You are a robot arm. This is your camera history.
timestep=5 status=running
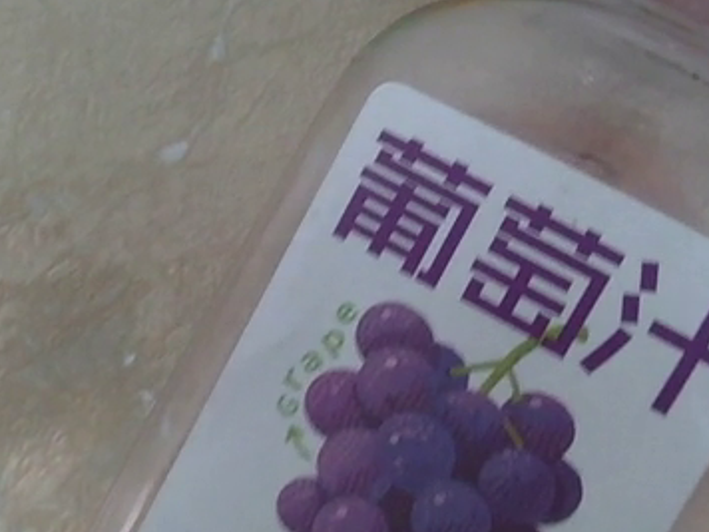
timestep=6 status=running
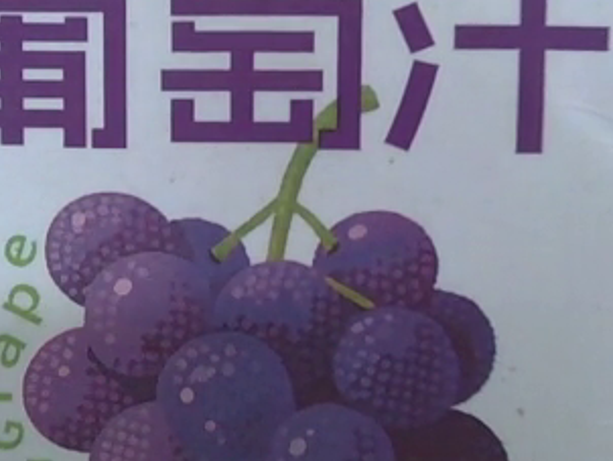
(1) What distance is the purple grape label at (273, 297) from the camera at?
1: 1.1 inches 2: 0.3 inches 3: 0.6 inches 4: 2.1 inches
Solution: 4
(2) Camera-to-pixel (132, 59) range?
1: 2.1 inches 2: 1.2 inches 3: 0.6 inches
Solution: 1
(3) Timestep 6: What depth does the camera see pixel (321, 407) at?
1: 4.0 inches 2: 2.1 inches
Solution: 2
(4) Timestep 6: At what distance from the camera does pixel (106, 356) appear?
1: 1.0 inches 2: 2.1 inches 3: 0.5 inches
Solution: 2
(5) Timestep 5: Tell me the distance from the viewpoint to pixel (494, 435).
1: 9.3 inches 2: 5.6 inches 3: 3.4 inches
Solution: 3
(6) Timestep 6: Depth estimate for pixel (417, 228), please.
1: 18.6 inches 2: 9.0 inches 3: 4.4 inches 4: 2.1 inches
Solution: 4
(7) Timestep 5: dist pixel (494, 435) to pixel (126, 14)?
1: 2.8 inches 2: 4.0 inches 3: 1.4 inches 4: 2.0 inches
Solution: 2
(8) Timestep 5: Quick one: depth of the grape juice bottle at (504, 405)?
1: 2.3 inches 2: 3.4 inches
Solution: 2
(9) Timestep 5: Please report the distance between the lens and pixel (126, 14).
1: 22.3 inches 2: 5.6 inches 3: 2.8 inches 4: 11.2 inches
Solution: 2
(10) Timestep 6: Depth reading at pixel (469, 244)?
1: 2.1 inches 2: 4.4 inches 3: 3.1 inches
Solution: 1
